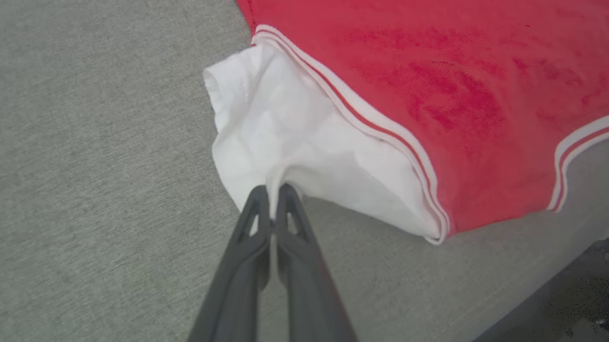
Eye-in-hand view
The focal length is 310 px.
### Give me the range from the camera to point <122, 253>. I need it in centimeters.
15.1

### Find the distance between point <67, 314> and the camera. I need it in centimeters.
14.0

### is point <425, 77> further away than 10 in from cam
No

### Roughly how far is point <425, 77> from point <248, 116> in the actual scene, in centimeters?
11.4

